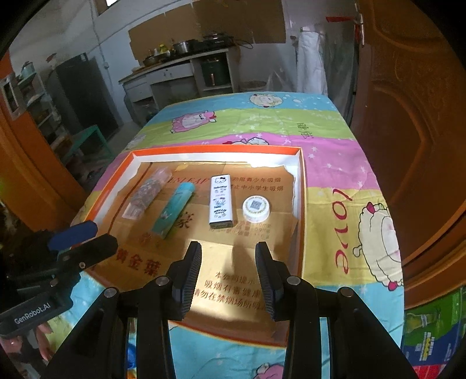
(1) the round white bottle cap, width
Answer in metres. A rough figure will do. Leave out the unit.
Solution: 0.03
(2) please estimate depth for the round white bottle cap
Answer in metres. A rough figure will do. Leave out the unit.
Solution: 0.19
